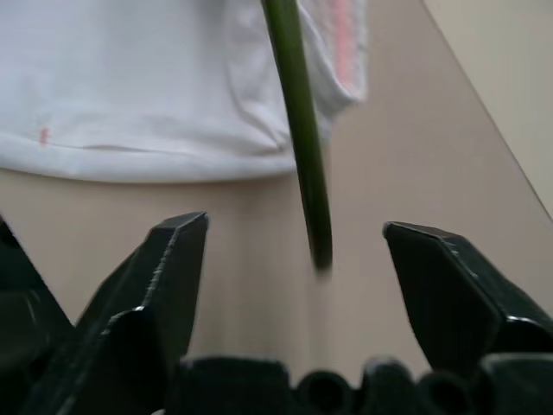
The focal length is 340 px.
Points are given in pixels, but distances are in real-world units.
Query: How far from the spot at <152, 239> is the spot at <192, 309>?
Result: 0.019 m
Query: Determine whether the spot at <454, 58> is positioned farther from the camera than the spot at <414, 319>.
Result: yes
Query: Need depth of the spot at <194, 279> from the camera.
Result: 0.084 m
